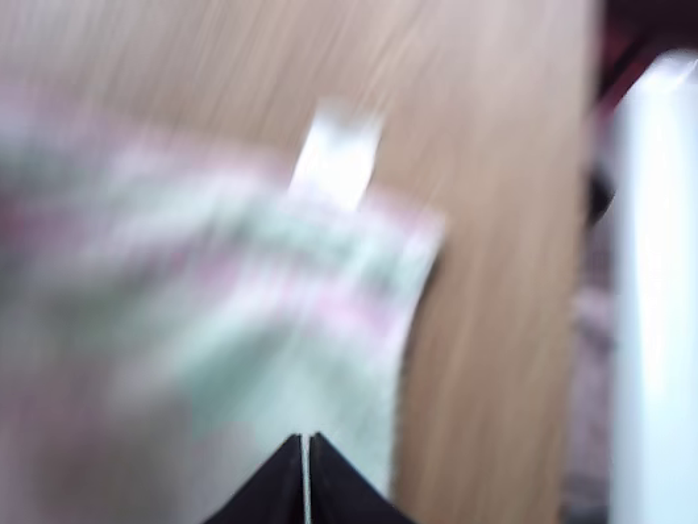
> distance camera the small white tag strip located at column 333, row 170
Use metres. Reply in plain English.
Along the camera's viewing axis, the small white tag strip located at column 333, row 170 is 0.251 metres out.
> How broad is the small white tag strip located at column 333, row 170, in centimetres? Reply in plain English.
The real-world width of the small white tag strip located at column 333, row 170 is close to 3.1 centimetres.
